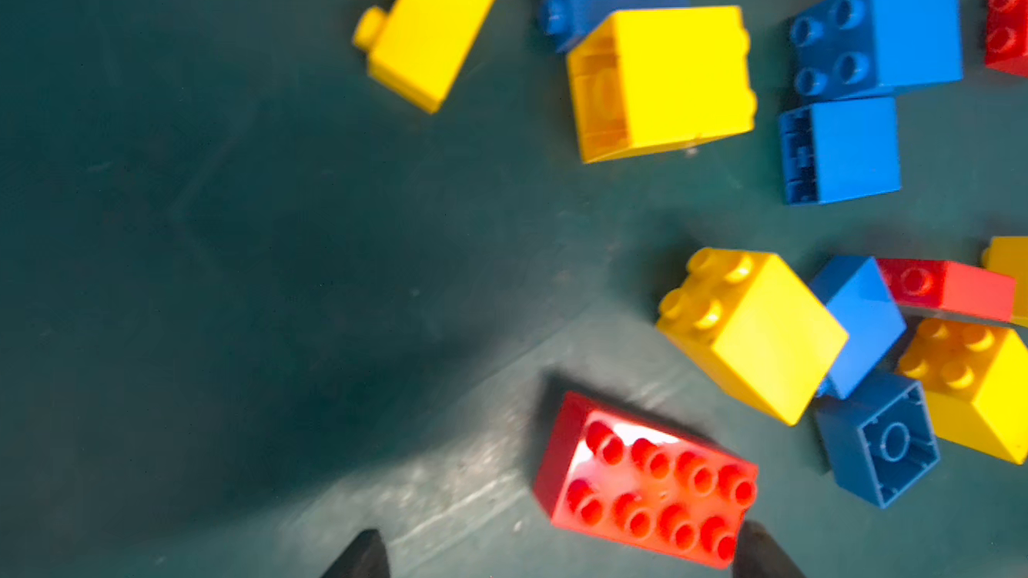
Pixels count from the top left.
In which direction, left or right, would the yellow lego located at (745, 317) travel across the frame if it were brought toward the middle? left
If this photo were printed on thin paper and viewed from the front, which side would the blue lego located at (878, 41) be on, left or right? right
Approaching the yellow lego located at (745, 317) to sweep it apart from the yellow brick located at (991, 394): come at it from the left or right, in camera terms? right
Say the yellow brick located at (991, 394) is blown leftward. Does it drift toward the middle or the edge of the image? the middle
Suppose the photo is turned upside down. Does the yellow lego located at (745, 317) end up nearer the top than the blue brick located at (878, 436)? no
